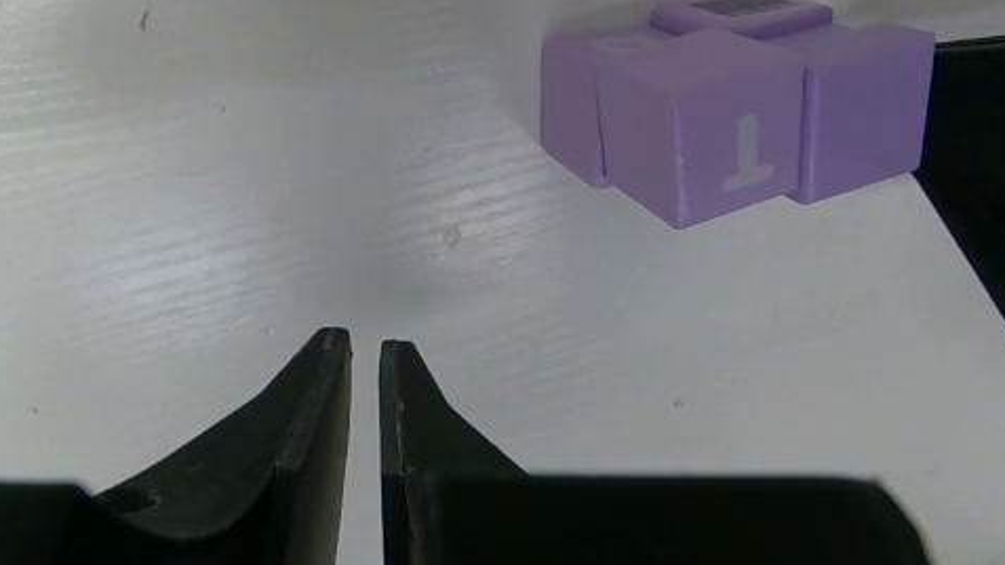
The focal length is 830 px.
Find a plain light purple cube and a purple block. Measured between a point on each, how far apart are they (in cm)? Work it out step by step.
Plain light purple cube: pixel (700, 108), depth: about 15.6 cm
Purple block: pixel (869, 76), depth: about 16.3 cm
Offset across the image: about 3.7 cm
Depth offset = 16.3 - 15.6 = 0.7 cm
Straight-line distance = sqrt(offset across the image^2 + depth offset^2) = sqrt(3.7^2 + 0.7^2) = 3.8 cm
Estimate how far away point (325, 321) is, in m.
0.224
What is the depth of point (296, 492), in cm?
9.2
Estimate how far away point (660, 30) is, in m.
0.207
